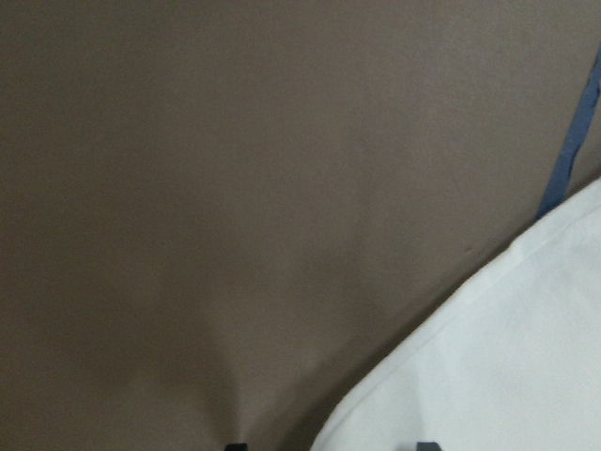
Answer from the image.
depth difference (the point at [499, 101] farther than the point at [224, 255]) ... 1.0 inches
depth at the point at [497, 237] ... 7.2 inches
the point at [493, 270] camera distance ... 7.0 inches
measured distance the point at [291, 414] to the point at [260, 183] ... 3.4 inches
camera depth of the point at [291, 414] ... 6.4 inches
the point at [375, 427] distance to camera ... 6.3 inches
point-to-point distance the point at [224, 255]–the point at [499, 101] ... 5.2 inches
